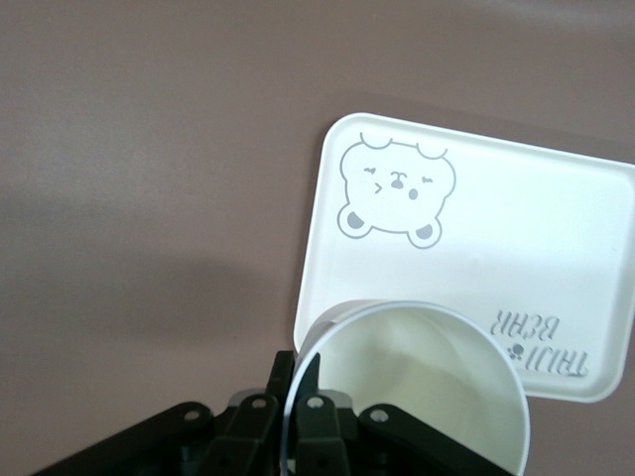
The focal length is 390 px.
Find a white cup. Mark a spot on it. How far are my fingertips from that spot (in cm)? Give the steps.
Where the fingertips would meet: at (296, 387), depth ~ 16.4 cm
White cup: at (413, 356), depth ~ 19.1 cm
Forward = object depth - fingertip depth = 19.1 - 16.4 = 2.7 cm
Right of the fingertips ~ 5.6 cm
Down from the fingertips ~ -0.5 cm
Total distance = sqrt(forward**2 + right**2 + down**2) = sqrt(2.7**2 + 5.6**2 + (-0.5)**2) = 6.2 cm
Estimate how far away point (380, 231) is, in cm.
33.4
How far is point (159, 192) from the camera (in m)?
0.318
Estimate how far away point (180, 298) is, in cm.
32.6
